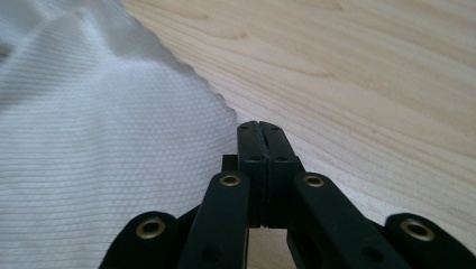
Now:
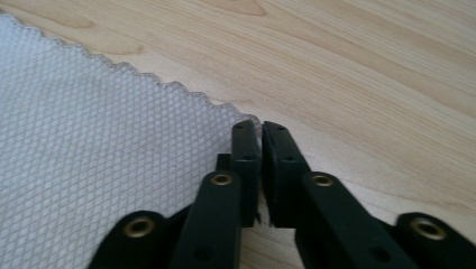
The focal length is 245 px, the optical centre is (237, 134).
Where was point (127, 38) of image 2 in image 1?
[233, 27]
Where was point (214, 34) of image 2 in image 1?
[301, 24]
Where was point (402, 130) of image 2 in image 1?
[469, 104]
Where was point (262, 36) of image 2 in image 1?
[340, 26]
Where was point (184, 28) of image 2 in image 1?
[277, 20]
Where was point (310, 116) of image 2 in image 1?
[384, 89]
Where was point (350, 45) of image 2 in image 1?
[419, 34]
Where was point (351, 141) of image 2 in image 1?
[422, 110]
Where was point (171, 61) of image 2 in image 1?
[268, 44]
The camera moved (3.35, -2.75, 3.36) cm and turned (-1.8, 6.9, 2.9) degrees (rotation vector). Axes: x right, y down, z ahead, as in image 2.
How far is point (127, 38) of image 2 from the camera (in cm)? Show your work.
Match in image 1: (233, 27)
Lens distortion: small
Without the rotation = (233, 27) rotated by (1.8, -6.9, -2.9) degrees = (197, 18)
Disparity in x = 197 - 127 = 70 px
Pixels from centre = 197 - 237 = -40 px
Depth = (focal length * move right - pixels from centre * move ahead) / disparity = (245 * 3.35 - (-40) * 3.36) / 70 = (820.75 - (-134.4)) / 70 = 955.15 / 70 = 13.6 cm
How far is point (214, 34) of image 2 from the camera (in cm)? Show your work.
Match in image 1: (301, 24)
Lens distortion: small
Without the rotation = (301, 24) rotated by (1.8, -6.9, -2.9) degrees = (265, 15)
Disparity in x = 265 - 214 = 51 px
Pixels from centre = 265 - 237 = 28 px
Depth = (focal length * move right - pixels from centre * move ahead) / disparity = (245 * 3.35 - 28 * 3.36) / 51 = (820.75 - 94.08) / 51 = 726.67 / 51 = 14.2 cm
